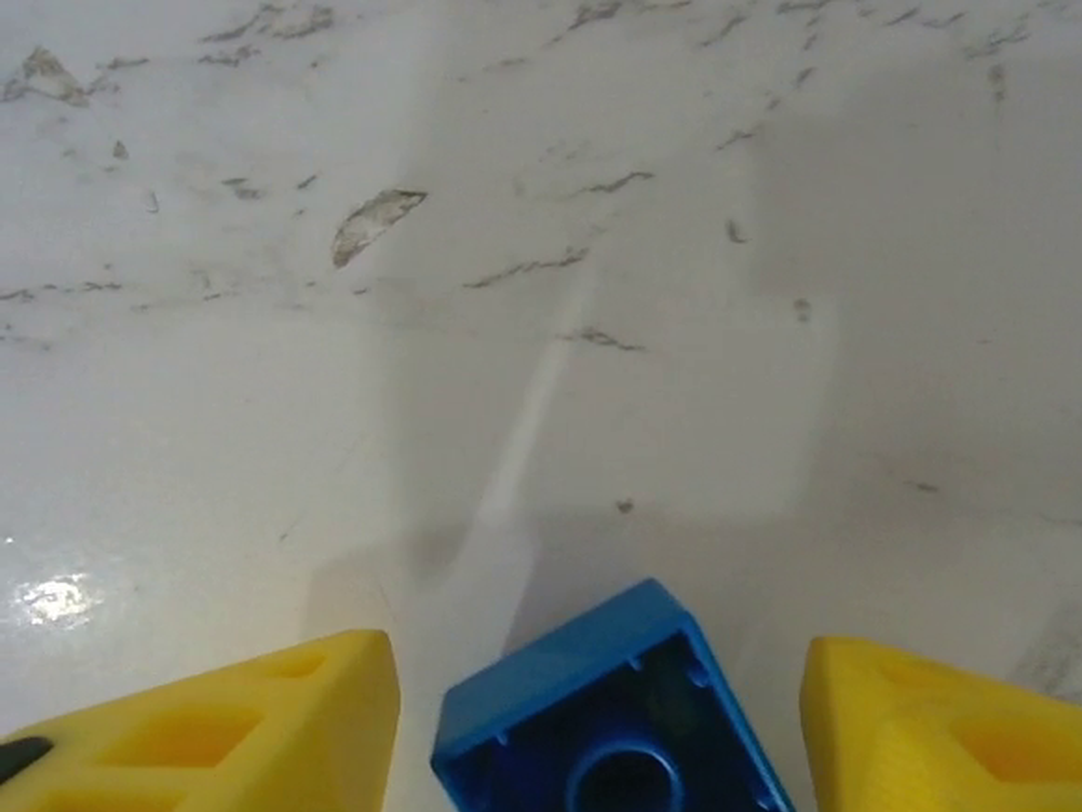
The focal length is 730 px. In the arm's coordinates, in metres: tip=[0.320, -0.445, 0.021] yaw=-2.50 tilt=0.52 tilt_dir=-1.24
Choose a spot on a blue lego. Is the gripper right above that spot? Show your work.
Blue lego: pixel (598, 758)
Where the gripper would land: (600, 670)
Gap right in the image ~ -0.003 m
Gap up in the image ~ -0.004 m
Image right, in the arm's axes = (cos(yaw), sin(yaw)) = (cos(-2.50), sin(-2.50)) = (-0.801, -0.598)
Image up, in the arm's axes = (-sin(yaw), cos(yaw)) = (0.598, -0.801)
Move = gap right * image right + gap up * image up = -0.003 * (-0.801, -0.598) + (-0.004) * (0.598, -0.801) = (0.000, 0.005) m
New position = tip + move = (0.320, -0.445) + (0.000, 0.005) = (0.320, -0.440) m
Distance to move = sqrt(0.000**2 + 0.005**2) = 0.005 m
Lined up (within 0.02 m)? 0.005 < 0.02, so yes
